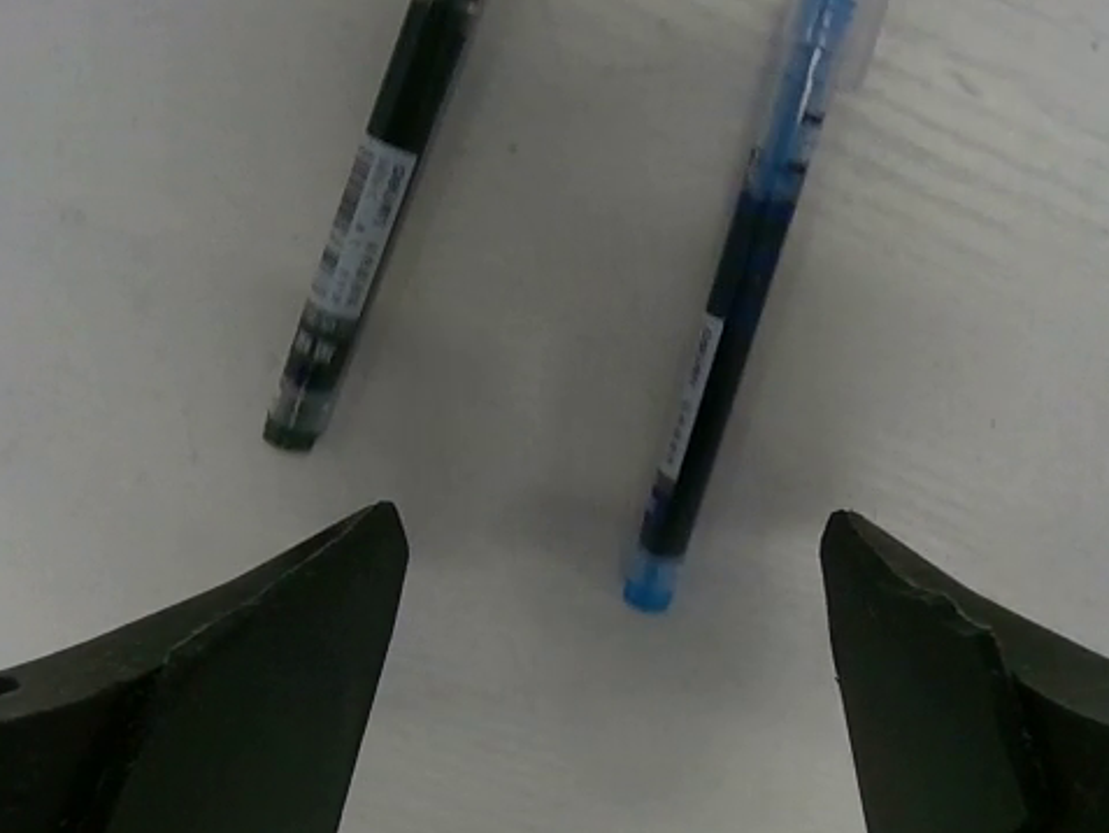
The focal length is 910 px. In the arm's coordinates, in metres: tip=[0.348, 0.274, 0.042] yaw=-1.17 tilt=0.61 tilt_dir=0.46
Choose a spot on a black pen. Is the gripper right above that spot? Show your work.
Black pen: pixel (301, 396)
Spot straight below the gripper: (621, 486)
Gap right in the image ≈ -0.056 m
Gap up in the image ≈ 0.019 m
Image right, in the arm's axes = (cos(yaw), sin(yaw)) = (cos(-1.17), sin(-1.17)) = (0.390, -0.921)
Image up, in the arm's axes = (-sin(yaw), cos(yaw)) = (0.921, 0.390)
Move = gap right × image right + gap up × image up = -0.056 × (0.390, -0.921) + 0.019 × (0.921, 0.390) = (-0.004, 0.059) m
Goal = tip + move = (0.348, 0.274) + (-0.004, 0.059) = (0.344, 0.333) m
Distance to move = √((-0.004)² + 0.059²) = 0.059 m
Lined up (within 0.02 m)? 0.059 ≥ 0.02, so no
